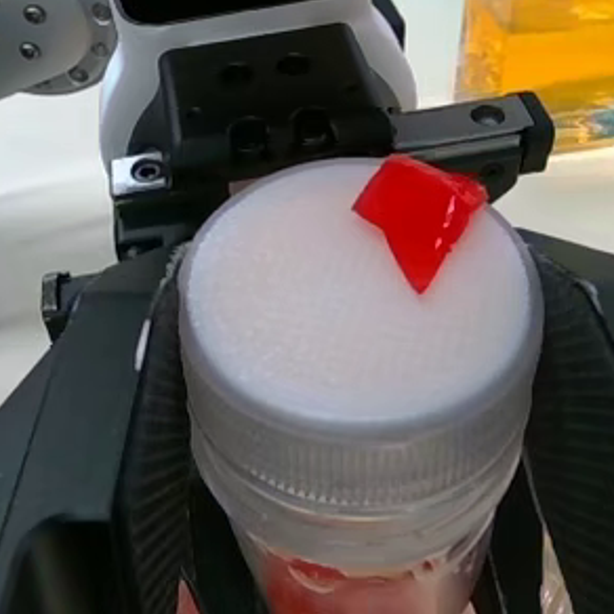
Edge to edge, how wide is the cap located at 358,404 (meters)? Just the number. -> 0.033
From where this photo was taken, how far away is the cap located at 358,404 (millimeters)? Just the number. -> 75
